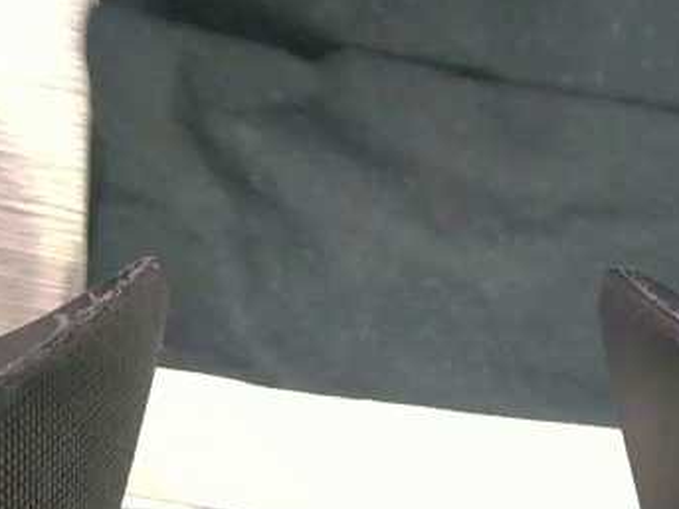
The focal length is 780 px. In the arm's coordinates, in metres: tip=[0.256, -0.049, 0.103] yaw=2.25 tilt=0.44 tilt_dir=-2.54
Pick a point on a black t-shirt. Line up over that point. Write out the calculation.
Black t-shirt: at (503, 4)
Going straight down, the gripper lands at: (380, 121)
Error right in the image ≈ 0.035 m
Error up in the image ≈ 0.035 m
Image right, in the arm's axes = (cos(yaw), sin(yaw)) = (cos(2.25), sin(2.25)) = (-0.628, 0.778)
Image up, in the arm's axes = (-sin(yaw), cos(yaw)) = (-0.778, -0.628)
Move = error right × image right + error up × image up = 0.035 × (-0.628, 0.778) + 0.035 × (-0.778, -0.628) = (-0.049, 0.005) m
New position = tip + move = (0.256, -0.049) + (-0.049, 0.005) = (0.207, -0.044) m
Distance to move = √((-0.049)² + 0.005²) = 0.049 m
Lined up before moving (within 0.02 m)? 0.049 ≥ 0.02, so no
